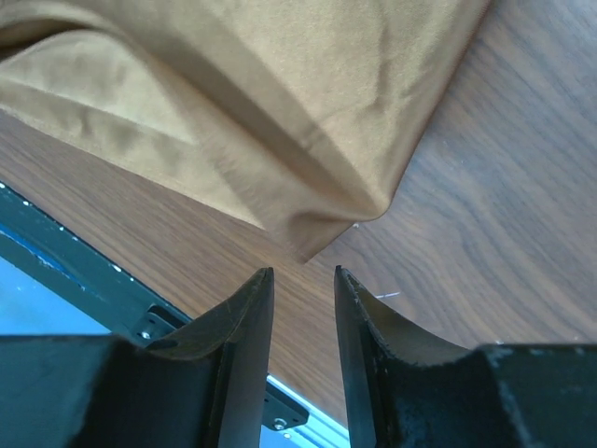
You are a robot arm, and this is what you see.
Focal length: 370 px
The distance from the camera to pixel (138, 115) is 0.212m.
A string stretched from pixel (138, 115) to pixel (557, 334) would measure 0.284m.
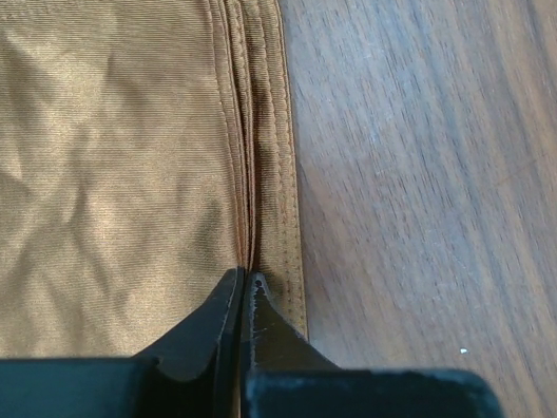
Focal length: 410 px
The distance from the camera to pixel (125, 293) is 0.159m.
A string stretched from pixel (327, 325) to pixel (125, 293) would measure 0.079m.
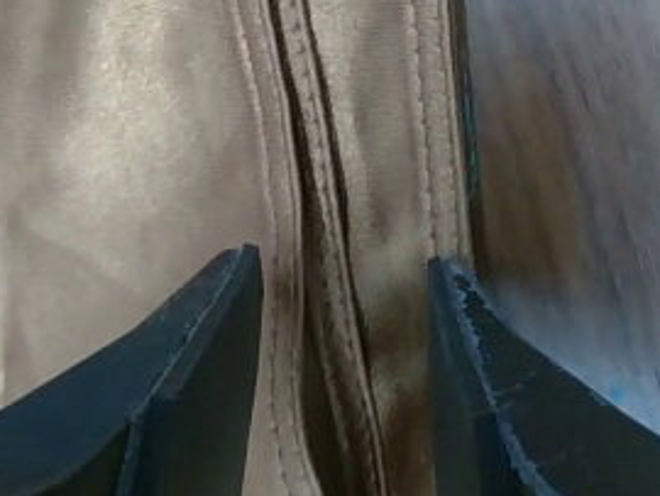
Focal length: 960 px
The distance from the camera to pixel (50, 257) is 0.181m.
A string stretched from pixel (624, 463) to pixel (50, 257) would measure 0.130m.
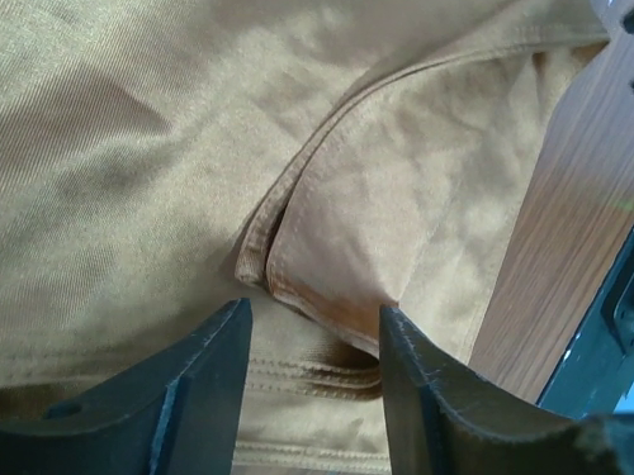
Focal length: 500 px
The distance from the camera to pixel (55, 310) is 0.132m.
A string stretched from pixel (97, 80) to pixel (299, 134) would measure 0.065m.
